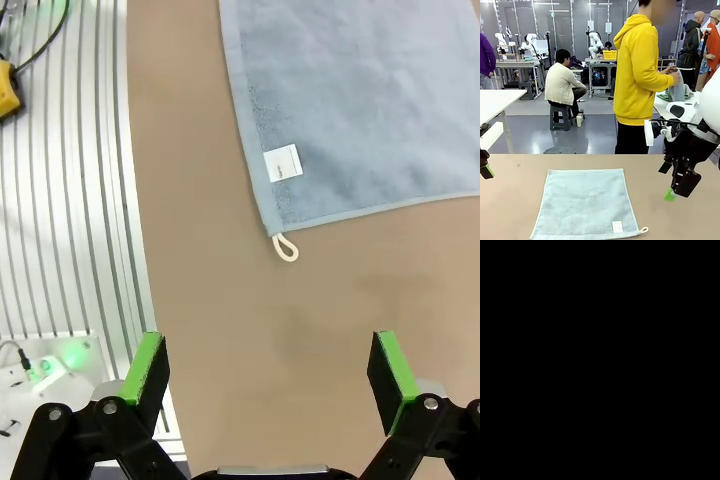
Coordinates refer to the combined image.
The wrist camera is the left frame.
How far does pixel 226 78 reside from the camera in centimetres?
35.7

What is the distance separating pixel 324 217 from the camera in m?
0.36

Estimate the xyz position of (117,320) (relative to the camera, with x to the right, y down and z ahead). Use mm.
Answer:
(-179, 116, 502)

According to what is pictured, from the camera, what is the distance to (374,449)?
0.38 meters

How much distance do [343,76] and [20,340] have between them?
0.59 m

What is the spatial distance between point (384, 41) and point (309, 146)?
0.541ft

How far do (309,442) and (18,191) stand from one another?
541 millimetres

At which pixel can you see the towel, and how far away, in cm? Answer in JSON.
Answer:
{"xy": [365, 100], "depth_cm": 35.9}

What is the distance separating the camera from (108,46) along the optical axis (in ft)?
1.58

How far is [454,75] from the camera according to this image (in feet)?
1.18

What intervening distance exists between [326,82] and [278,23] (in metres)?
0.09

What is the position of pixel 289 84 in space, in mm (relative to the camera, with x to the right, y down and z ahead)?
(51, -164, 357)

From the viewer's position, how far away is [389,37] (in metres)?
0.36

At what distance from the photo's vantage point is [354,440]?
38.1 centimetres

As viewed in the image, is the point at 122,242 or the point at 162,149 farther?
the point at 122,242

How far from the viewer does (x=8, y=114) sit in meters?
0.48

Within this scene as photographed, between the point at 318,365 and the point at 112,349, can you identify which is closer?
the point at 318,365
